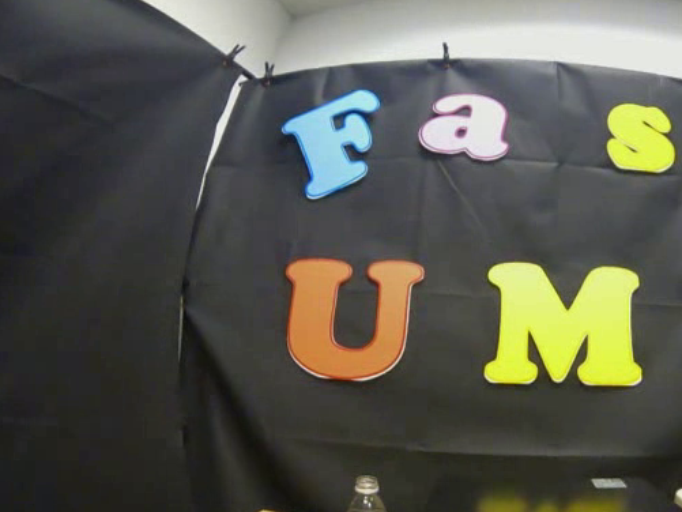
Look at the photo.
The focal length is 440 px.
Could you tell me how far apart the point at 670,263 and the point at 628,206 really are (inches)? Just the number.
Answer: 7.2
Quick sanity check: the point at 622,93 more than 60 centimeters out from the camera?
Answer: yep
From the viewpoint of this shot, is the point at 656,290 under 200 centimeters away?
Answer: yep
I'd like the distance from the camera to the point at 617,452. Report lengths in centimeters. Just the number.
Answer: 64.0
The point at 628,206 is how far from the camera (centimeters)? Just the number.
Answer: 84.4
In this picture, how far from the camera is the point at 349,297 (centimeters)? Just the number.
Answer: 94.7
